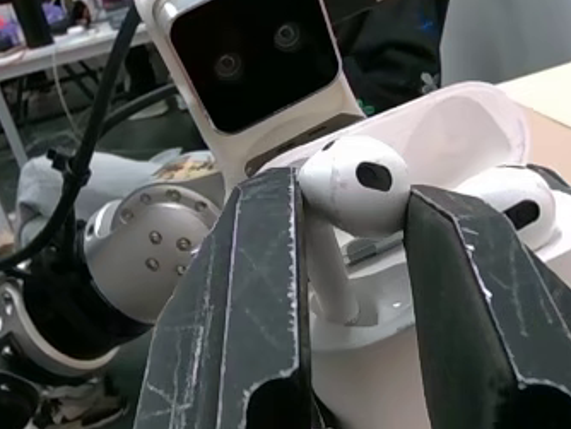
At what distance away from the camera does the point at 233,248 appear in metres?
0.073

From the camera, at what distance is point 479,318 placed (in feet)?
0.215

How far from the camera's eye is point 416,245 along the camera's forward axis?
0.090 m

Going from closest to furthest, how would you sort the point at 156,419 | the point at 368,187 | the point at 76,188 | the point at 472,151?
1. the point at 156,419
2. the point at 368,187
3. the point at 472,151
4. the point at 76,188

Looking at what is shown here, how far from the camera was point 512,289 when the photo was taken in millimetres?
68

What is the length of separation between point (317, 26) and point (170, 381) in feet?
0.436

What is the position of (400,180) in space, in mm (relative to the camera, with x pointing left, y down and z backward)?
(-16, -5, -95)

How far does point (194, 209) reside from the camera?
0.848 ft

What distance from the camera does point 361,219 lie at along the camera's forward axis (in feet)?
0.309

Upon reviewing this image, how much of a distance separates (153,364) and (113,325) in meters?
0.239

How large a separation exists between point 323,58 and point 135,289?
0.134 metres

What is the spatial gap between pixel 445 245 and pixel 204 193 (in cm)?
19.1

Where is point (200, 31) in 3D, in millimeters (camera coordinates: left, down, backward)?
(21, -45, -165)

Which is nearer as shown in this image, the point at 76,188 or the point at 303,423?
the point at 303,423

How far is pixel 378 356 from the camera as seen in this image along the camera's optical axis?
124 millimetres

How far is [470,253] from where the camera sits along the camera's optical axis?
72 mm

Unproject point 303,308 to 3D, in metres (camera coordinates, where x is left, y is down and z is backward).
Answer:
(-0.002, 0.009, -0.066)

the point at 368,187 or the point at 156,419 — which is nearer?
the point at 156,419

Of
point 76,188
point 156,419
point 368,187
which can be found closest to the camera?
point 156,419

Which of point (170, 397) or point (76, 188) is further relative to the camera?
point (76, 188)

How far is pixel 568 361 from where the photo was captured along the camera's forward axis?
0.062 meters

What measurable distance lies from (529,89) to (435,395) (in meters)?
0.700

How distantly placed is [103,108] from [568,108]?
539 millimetres
